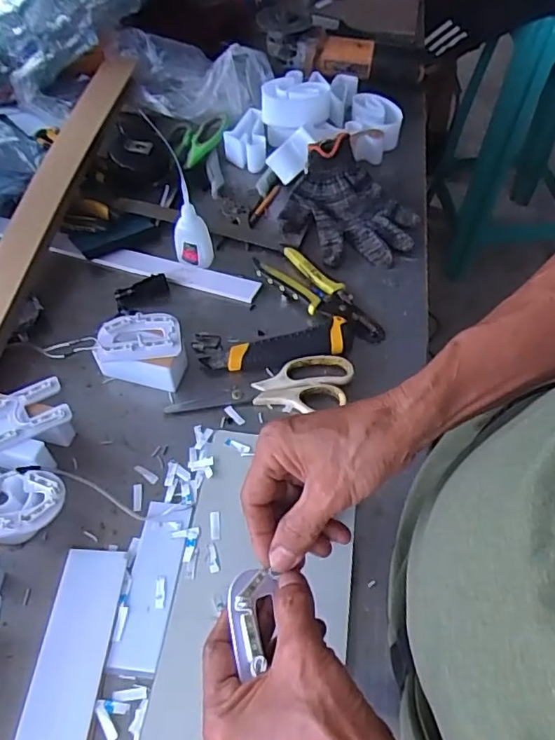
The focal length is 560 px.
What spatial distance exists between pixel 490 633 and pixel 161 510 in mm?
316

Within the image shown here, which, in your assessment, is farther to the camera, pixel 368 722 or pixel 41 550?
pixel 41 550

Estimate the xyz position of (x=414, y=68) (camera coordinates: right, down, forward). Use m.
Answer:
(0.221, -0.486, 0.899)

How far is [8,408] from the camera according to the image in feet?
1.658

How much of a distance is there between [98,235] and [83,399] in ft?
0.753

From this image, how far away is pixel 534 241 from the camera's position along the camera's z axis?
156.2cm

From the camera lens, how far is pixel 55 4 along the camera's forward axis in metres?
0.772

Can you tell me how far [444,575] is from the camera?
0.282 meters

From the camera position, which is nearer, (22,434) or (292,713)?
(292,713)

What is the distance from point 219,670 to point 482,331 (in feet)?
0.836

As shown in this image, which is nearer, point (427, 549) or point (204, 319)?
point (427, 549)

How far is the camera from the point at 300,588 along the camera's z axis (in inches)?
13.36

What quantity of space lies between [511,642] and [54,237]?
659mm

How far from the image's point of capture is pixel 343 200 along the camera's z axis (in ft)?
2.327

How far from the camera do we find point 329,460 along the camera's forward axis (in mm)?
332

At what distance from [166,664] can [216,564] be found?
8.1 centimetres

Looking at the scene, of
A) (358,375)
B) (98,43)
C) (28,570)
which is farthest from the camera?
(98,43)

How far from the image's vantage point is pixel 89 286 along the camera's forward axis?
0.669 m

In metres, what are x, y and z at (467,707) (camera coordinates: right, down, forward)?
(0.083, 0.147, 0.244)

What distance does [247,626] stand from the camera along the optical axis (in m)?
0.331

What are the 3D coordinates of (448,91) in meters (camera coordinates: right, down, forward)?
(0.481, -0.786, 1.575)

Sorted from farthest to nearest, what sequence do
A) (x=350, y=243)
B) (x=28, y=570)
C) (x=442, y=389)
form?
(x=350, y=243) > (x=28, y=570) > (x=442, y=389)

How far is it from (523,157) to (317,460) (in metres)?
1.563
